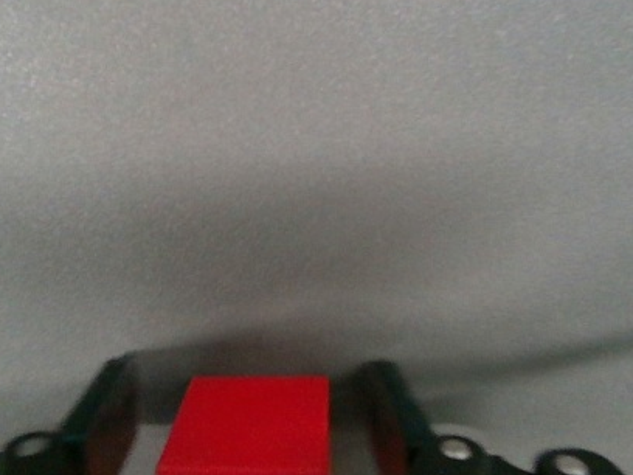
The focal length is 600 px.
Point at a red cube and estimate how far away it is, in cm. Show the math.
Location: (244, 458)
Edges: (157, 464), (329, 464)
Size in the image = 329 - 157 = 172 px
Real size: about 3.4 cm
Depth = focal length * real size / size in the image = 600 * 3.4 / 172 = 11.9 cm
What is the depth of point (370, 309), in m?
0.142
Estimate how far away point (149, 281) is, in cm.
14.4
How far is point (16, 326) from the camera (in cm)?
14.9
